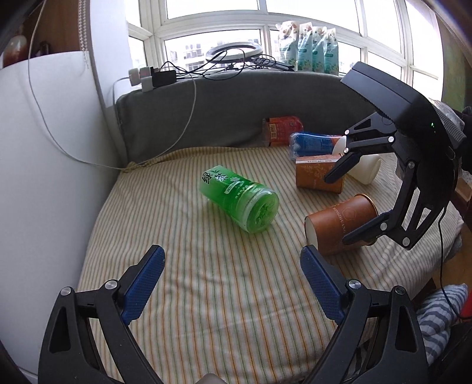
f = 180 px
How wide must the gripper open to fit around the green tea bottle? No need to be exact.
5 cm.
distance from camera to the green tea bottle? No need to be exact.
22 cm.
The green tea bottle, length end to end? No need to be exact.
13 cm.
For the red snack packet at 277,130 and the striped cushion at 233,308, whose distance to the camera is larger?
The red snack packet.
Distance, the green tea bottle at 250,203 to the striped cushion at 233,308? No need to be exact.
12 cm.
